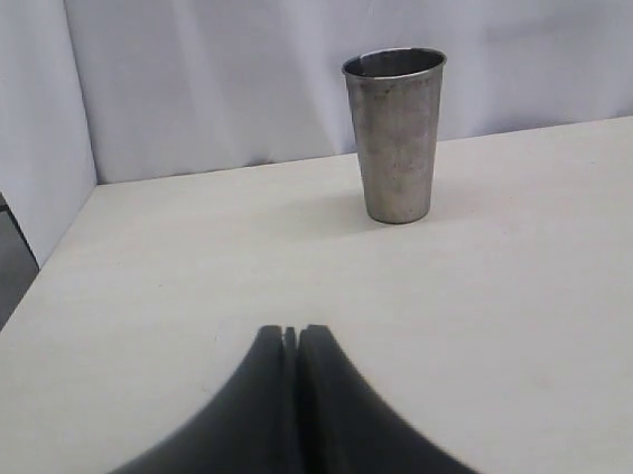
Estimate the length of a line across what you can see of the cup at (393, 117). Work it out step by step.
Physical size: about 16.3 cm
Opposite edges: (393, 48), (393, 223)
Size in pixels = 223 - 48 = 175 px
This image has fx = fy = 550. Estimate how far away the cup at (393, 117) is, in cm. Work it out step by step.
Distance from the camera = focal length * physical size / size in pixels = 550 * 16.3 / 175 = 51.2 cm
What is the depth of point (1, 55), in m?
0.500
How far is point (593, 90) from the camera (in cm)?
66.4
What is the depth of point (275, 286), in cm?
46.7
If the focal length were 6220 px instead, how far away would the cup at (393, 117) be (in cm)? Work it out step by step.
Distance from the camera = focal length * physical size / size in pixels = 6220 * 16.3 / 175 = 579.3 cm
